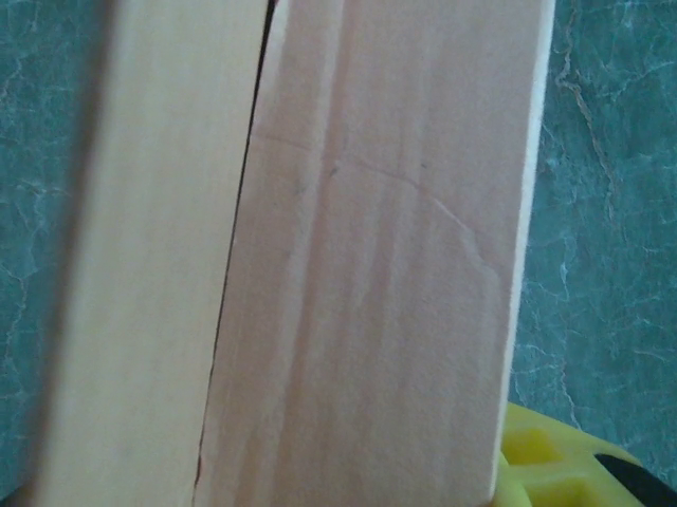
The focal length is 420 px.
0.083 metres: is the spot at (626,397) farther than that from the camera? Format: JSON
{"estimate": true}
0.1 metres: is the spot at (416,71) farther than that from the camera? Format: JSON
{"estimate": false}
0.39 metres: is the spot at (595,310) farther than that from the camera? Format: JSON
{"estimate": false}
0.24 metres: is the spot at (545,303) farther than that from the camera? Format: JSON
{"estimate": false}
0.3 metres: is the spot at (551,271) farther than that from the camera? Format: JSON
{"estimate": false}
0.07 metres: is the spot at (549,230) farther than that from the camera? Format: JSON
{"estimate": true}
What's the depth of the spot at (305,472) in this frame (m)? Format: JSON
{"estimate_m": 0.054}
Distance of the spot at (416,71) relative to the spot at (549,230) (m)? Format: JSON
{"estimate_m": 0.132}
